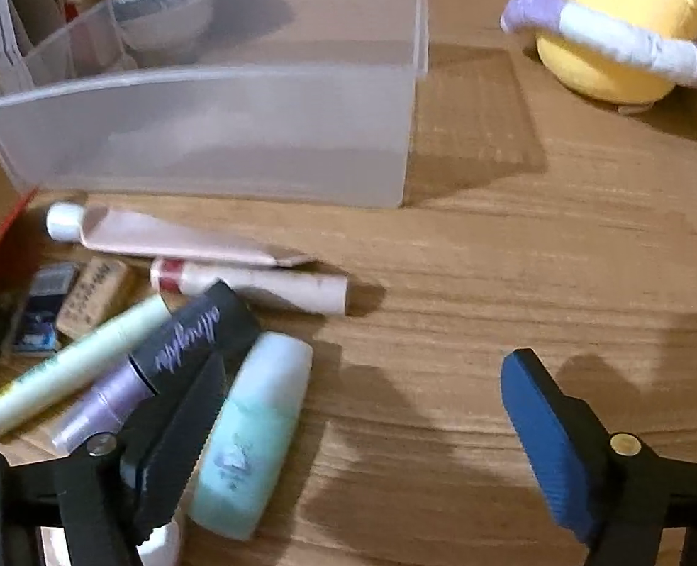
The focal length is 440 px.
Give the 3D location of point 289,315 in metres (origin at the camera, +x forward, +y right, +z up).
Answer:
(0.172, -0.023, -0.013)

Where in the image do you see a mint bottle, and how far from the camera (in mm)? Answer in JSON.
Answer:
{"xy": [254, 433], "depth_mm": 130}

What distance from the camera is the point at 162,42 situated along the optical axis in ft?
0.970

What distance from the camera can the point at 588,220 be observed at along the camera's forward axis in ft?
0.637

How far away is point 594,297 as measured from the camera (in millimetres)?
167

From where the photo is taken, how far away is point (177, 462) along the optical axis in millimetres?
80

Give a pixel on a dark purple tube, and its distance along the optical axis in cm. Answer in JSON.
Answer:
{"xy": [162, 362], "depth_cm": 13.4}

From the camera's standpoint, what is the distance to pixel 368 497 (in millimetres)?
128

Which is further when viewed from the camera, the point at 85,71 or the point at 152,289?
the point at 85,71

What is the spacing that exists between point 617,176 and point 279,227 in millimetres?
192

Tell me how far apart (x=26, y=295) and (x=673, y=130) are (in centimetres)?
42.2

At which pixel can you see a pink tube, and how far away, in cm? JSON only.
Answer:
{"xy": [183, 238], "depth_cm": 18.1}

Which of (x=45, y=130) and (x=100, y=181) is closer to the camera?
(x=45, y=130)

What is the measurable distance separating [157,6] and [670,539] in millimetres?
438

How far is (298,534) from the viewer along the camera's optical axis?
0.399ft

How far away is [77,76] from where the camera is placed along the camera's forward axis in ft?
0.841

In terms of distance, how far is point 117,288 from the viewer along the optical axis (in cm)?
17.3

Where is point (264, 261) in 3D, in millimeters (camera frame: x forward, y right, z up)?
(168, -32, 8)

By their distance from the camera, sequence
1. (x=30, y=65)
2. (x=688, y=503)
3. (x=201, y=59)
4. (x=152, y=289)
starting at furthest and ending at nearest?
(x=201, y=59), (x=30, y=65), (x=152, y=289), (x=688, y=503)

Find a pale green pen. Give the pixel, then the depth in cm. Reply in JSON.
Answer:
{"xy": [70, 365], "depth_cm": 14.5}

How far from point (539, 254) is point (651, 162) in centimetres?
12.8

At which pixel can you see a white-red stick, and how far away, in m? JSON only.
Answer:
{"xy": [254, 281], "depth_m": 0.166}

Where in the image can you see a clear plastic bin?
(225, 106)
